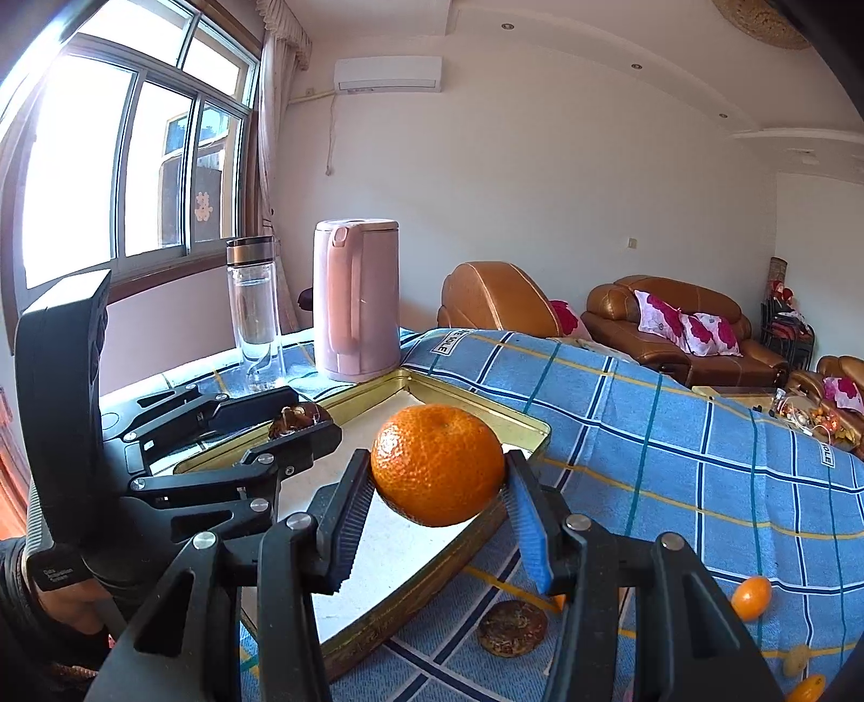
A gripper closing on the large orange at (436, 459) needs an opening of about forty-four millimetres.
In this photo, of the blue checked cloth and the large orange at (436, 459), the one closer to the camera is the large orange.
